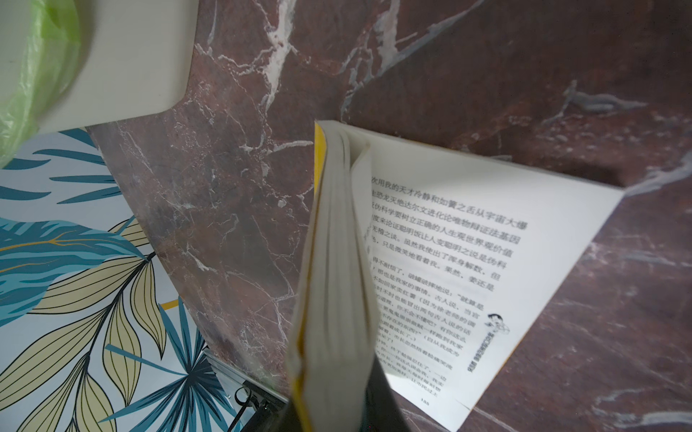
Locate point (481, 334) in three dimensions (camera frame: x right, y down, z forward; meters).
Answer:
(0.090, 0.073, 0.154)

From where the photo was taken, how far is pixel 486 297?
142 millimetres

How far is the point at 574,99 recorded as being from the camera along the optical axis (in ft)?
0.311

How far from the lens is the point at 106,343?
20.34 inches

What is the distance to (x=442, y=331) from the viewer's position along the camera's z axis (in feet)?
0.551

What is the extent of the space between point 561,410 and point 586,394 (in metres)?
0.021

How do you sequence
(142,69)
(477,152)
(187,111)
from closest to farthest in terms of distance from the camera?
(477,152)
(142,69)
(187,111)

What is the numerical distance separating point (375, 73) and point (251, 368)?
1.729 ft

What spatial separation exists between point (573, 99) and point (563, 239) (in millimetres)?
57

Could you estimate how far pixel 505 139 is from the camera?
112 mm

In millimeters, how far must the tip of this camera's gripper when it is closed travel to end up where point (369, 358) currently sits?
35

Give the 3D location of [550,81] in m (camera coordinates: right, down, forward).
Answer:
(0.084, -0.049, 0.097)

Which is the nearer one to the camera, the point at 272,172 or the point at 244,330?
the point at 272,172

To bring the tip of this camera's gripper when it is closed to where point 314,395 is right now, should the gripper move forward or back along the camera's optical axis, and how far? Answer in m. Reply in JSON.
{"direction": "back", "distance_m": 0.034}

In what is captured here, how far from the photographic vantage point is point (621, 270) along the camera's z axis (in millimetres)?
106

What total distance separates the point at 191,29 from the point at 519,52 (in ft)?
0.747

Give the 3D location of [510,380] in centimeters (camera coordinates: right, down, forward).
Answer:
(11.2, 10.2, 15.8)

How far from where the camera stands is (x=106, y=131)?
420 millimetres

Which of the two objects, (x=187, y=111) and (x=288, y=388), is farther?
(x=288, y=388)

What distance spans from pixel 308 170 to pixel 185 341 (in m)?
0.669

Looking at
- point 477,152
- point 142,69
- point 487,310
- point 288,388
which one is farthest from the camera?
point 288,388

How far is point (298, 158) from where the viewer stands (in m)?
0.189

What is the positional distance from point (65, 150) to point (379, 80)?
0.698m

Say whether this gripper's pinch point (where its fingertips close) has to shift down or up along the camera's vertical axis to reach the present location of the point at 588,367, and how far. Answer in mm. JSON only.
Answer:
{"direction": "down", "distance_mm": 26}

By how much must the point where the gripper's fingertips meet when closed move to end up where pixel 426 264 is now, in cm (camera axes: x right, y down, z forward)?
(5.4, -2.0, 5.9)

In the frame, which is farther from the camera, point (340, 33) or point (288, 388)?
point (288, 388)

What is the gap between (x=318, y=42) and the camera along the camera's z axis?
14.5 centimetres
